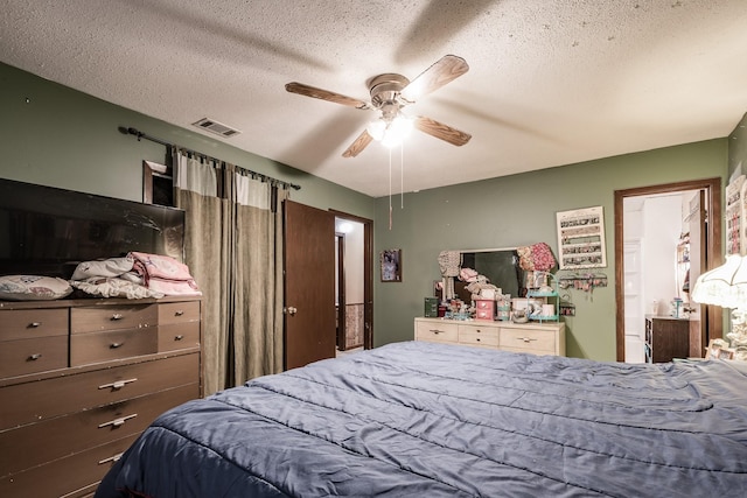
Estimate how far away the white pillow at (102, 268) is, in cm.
208.3
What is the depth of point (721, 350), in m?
2.373
